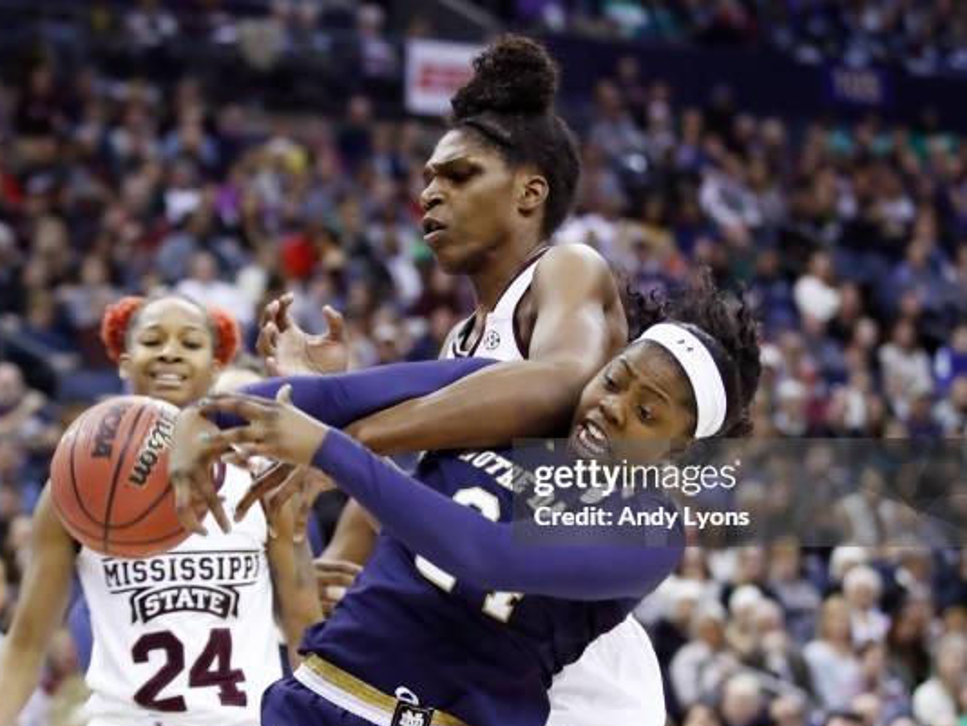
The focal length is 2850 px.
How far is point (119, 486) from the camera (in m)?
5.72
